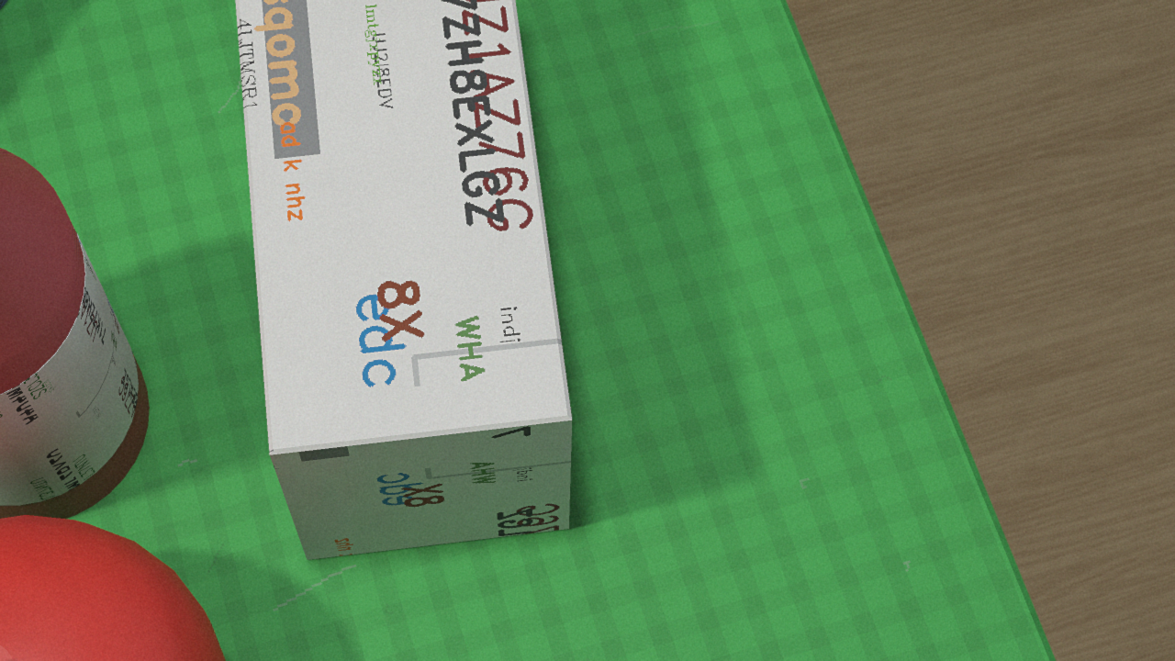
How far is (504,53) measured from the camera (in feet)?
1.47

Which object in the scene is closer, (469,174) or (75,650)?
(75,650)

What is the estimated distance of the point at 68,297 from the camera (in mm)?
412

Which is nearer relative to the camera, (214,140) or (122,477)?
(122,477)

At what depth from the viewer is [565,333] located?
19.73 inches

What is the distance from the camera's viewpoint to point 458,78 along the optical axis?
44.6cm

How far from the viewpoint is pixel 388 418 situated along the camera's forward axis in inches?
16.39

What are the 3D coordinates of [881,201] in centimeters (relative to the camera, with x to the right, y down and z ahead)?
(20.8, -9.1, 150.2)

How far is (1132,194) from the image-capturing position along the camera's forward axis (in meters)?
1.51

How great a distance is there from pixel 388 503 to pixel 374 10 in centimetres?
10.5

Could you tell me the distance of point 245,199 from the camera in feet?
1.69

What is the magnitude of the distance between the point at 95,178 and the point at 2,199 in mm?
119

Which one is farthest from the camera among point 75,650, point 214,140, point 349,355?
point 214,140

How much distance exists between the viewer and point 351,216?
433mm

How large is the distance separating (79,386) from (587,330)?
12.4 centimetres

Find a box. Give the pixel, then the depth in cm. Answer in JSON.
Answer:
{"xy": [402, 274], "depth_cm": 42.8}

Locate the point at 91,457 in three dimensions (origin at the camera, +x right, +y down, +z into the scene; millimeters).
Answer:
(-108, 28, 462)

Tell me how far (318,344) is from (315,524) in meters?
0.05
